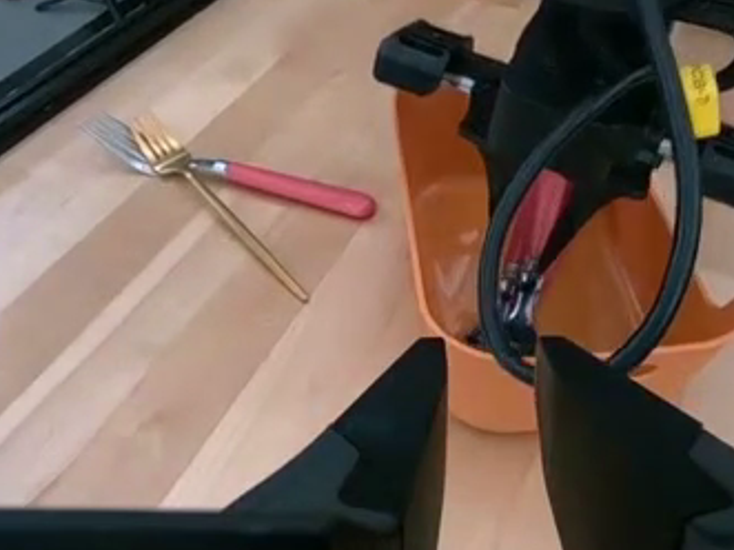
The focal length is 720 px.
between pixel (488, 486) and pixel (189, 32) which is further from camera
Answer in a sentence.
It would be pixel (189, 32).

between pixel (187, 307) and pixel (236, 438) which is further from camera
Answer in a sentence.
It would be pixel (187, 307).

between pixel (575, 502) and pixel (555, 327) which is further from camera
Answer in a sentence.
It would be pixel (555, 327).

